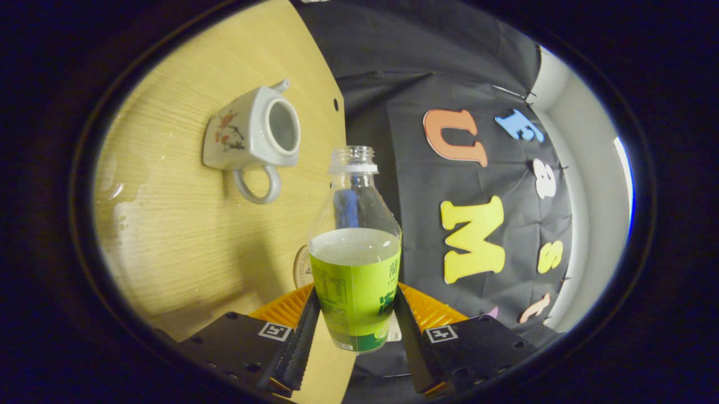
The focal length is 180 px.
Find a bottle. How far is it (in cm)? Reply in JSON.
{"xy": [355, 233], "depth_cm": 9.7}
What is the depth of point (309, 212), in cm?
33.9
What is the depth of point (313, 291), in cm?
12.0
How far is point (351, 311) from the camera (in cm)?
9.7
